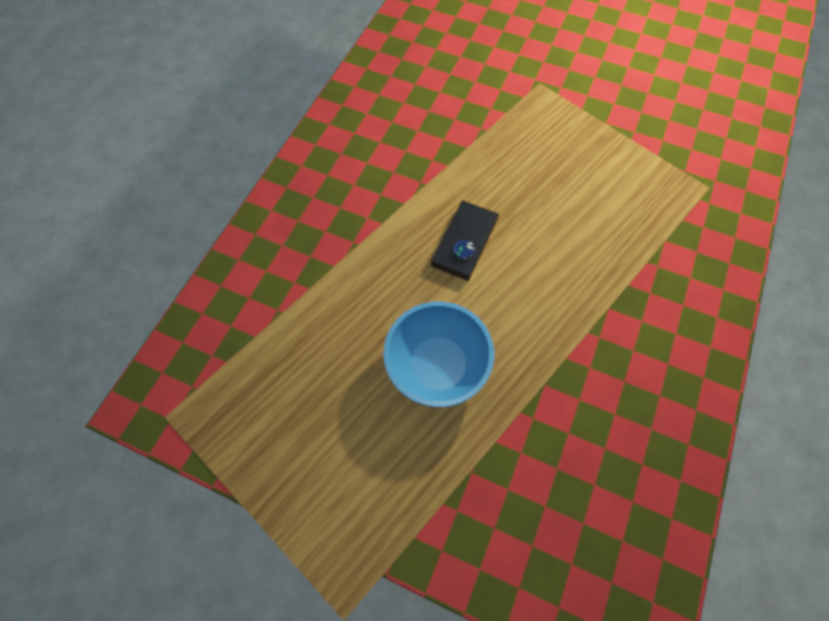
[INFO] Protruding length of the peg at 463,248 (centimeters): 0.7 centimetres
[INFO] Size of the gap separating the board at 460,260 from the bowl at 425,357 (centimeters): 5.6 centimetres
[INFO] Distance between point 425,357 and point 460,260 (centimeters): 12.4 centimetres
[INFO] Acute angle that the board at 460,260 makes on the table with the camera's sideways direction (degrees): 65 deg
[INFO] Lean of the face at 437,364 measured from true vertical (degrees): 90 deg
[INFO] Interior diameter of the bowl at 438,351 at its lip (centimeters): 10.3 centimetres
